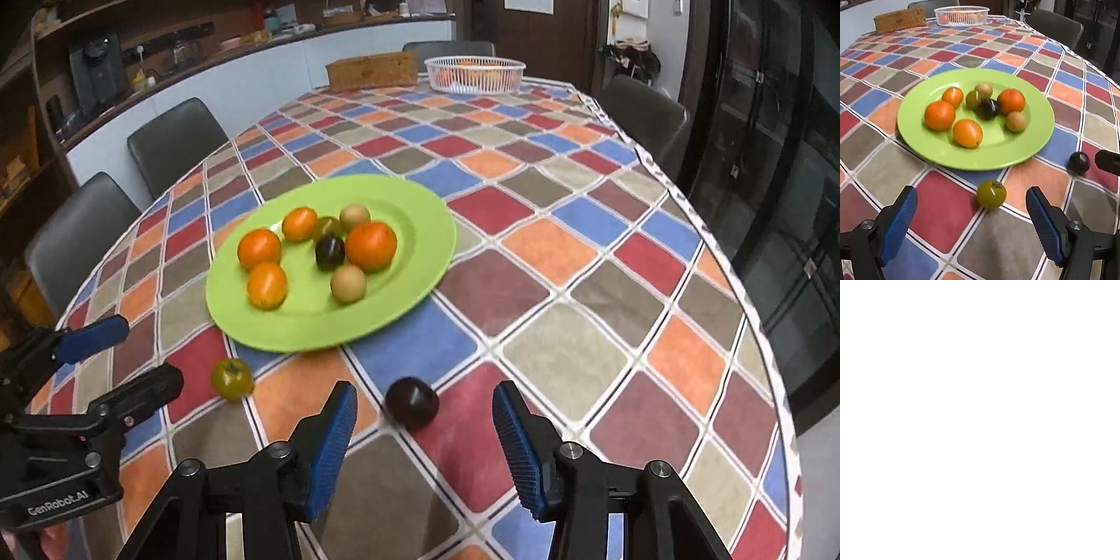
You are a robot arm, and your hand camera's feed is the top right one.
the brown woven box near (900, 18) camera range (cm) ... 67.2
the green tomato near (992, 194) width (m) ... 0.028
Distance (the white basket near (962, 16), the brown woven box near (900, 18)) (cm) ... 29.6
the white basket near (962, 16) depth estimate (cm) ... 66.0
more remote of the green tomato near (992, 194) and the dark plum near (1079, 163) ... dark plum
